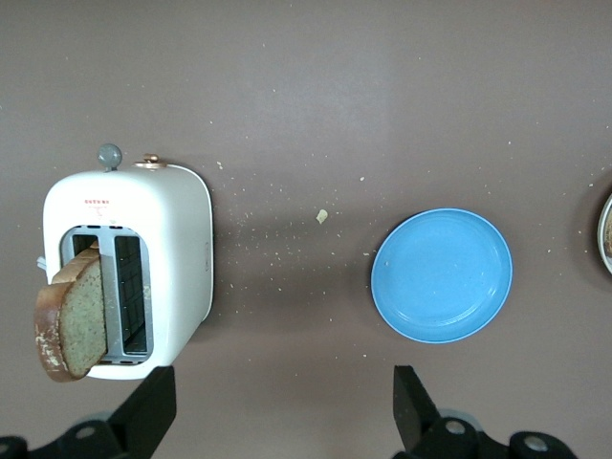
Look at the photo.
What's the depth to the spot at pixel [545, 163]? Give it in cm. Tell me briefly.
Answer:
50.7 cm or so.
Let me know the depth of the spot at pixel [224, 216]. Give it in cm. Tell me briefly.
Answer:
Roughly 52.0 cm.
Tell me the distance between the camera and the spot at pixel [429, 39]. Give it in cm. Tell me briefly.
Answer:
Roughly 47.3 cm.
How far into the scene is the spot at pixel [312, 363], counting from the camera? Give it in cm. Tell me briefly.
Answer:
About 56.9 cm from the camera.
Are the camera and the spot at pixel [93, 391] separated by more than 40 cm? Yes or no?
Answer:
Yes.
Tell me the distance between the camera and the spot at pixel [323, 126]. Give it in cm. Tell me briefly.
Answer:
Roughly 49.5 cm.
